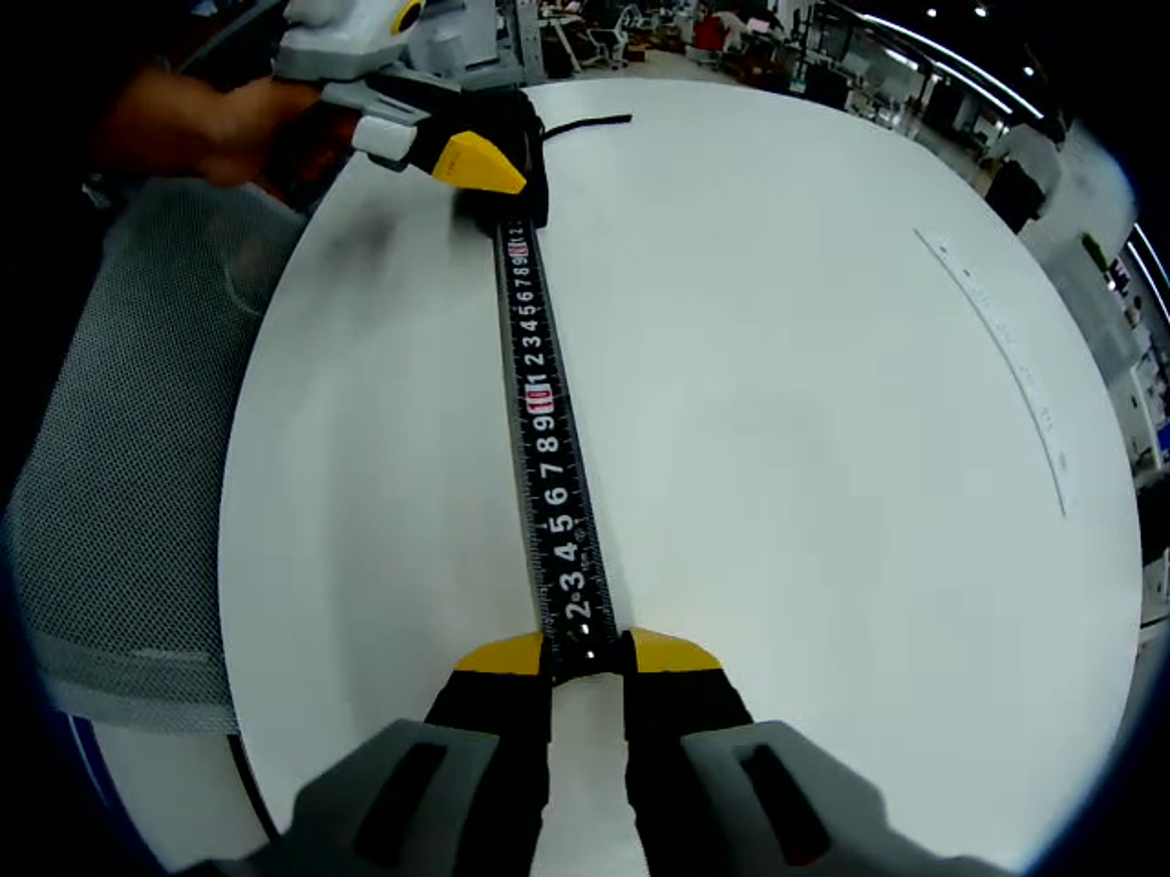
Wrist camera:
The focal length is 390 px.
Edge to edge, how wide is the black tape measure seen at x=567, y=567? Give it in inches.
0.9 in

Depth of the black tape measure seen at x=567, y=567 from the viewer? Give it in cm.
11.7 cm

